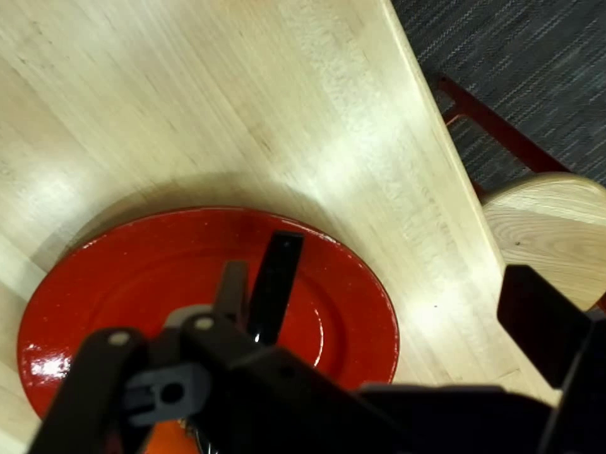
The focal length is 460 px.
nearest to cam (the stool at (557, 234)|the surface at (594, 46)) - the stool at (557, 234)
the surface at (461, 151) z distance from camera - 143 cm
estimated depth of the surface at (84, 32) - 23 cm
